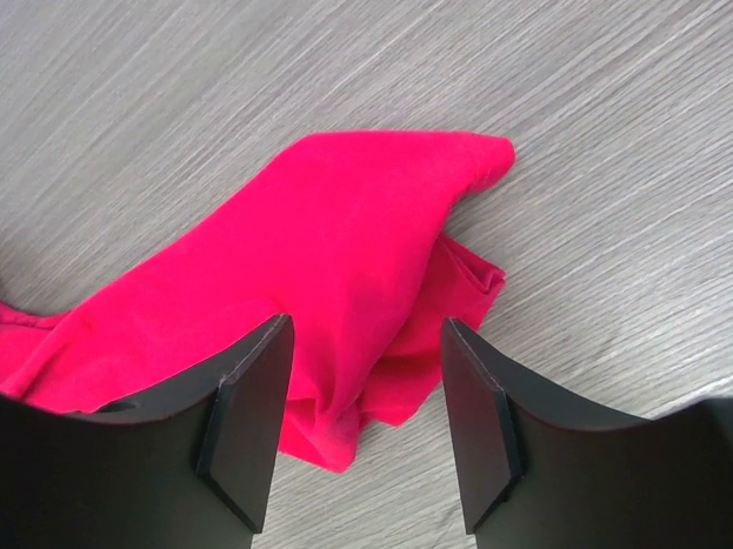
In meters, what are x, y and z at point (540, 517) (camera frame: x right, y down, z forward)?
(0.026, 0.036, 0.068)

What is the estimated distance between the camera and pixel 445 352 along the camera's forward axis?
143 millimetres

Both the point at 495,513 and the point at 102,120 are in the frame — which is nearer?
the point at 495,513

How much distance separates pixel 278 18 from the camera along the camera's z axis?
279 mm

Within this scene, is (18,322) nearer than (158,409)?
No

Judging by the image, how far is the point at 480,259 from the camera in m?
0.22

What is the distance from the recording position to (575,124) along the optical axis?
0.697ft

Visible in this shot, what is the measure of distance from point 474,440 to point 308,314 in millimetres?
134

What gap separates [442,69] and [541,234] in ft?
0.33

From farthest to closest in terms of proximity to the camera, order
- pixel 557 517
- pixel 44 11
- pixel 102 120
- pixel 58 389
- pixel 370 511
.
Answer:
pixel 44 11
pixel 102 120
pixel 58 389
pixel 370 511
pixel 557 517

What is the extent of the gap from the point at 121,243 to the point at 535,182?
269 mm

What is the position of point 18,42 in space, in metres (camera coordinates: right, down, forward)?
(-0.281, -0.187, 0.372)

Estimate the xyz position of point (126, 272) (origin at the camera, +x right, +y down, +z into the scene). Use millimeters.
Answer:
(-163, -2, 313)

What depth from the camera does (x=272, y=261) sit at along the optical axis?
24.3cm

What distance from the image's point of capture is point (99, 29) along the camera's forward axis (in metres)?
0.34

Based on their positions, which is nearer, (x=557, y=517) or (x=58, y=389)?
(x=557, y=517)

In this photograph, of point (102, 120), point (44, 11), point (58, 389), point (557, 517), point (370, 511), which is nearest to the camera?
point (557, 517)

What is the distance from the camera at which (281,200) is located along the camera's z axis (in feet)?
0.80

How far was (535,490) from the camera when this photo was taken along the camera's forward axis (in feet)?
0.22

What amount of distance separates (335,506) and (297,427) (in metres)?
0.06

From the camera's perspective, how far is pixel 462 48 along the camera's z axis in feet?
0.77

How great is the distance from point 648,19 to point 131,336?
1.049 feet

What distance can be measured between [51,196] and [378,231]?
28.2 cm
